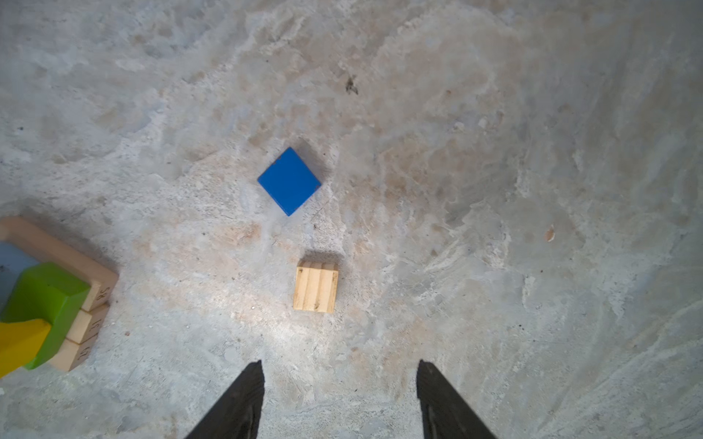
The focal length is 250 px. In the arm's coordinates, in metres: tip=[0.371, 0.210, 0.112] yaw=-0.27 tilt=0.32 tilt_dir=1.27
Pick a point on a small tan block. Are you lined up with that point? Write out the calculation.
Small tan block: at (316, 289)
Where the gripper would land: (335, 296)
Offset right in the image ≈ -0.013 m
Offset up in the image ≈ 0.006 m
Image right, in the arm's axes = (cos(yaw), sin(yaw)) = (cos(-0.27), sin(-0.27)) = (0.964, -0.267)
Image up, in the arm's axes = (-sin(yaw), cos(yaw)) = (0.267, 0.964)
Move = offset right × image right + offset up × image up = -0.013 × (0.964, -0.267) + 0.006 × (0.267, 0.964) = (-0.011, 0.009) m
Goal = tip + move = (0.371, 0.210) + (-0.011, 0.009) = (0.360, 0.219) m
Distance to move = √((-0.011)² + 0.009²) = 0.014 m
Lined up (within 0.02 m)? 0.014 < 0.02, so yes
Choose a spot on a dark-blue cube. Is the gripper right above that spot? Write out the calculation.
Dark-blue cube: at (289, 181)
Where the gripper would land: (335, 296)
Offset right in the image ≈ -0.029 m
Offset up in the image ≈ 0.074 m
Image right, in the arm's axes = (cos(yaw), sin(yaw)) = (cos(-0.27), sin(-0.27)) = (0.964, -0.267)
Image up, in the arm's axes = (-sin(yaw), cos(yaw)) = (0.267, 0.964)
Move = offset right × image right + offset up × image up = -0.029 × (0.964, -0.267) + 0.074 × (0.267, 0.964) = (-0.008, 0.079) m
Goal = tip + move = (0.371, 0.210) + (-0.008, 0.079) = (0.363, 0.289) m
Distance to move = √((-0.008)² + 0.079²) = 0.079 m
Lined up (within 0.02 m)? 0.079 ≥ 0.02, so no
